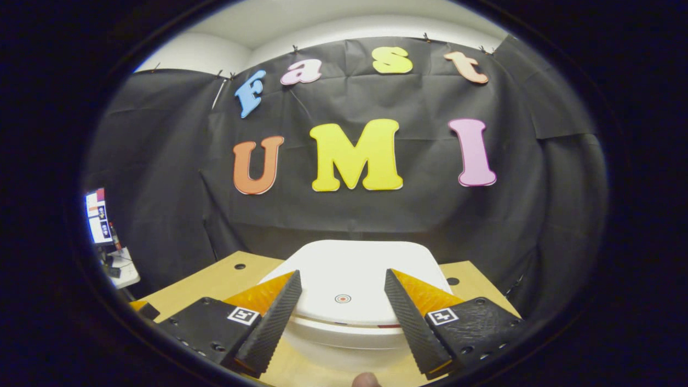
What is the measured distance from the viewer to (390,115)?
1.970 ft

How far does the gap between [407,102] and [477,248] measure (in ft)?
2.431

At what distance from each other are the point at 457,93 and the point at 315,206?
82.1cm

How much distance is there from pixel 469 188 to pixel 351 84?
688 millimetres

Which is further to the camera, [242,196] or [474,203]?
[242,196]

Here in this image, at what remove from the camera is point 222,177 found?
77.1cm

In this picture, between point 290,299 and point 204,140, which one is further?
point 204,140

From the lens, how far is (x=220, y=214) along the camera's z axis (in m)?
0.791

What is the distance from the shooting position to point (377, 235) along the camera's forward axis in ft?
2.013

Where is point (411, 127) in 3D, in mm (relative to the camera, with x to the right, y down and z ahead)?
(254, -283, 579)

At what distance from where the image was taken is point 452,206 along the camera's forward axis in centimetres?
53.6

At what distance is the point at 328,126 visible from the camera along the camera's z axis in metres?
0.662

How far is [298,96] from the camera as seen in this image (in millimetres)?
700

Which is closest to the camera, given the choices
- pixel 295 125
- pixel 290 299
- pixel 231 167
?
pixel 290 299

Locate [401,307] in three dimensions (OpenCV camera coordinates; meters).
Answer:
(0.040, 0.090, 0.092)

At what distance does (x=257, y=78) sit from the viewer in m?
0.765

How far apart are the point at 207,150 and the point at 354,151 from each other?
0.886 meters

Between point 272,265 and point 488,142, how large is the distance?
1.057 meters

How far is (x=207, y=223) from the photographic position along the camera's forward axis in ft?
2.568

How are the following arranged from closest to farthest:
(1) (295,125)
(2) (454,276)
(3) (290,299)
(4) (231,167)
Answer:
(3) (290,299) < (2) (454,276) < (1) (295,125) < (4) (231,167)

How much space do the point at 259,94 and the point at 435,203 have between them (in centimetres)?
107.2

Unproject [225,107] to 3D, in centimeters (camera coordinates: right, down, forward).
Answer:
(-78.2, -65.8, 80.7)
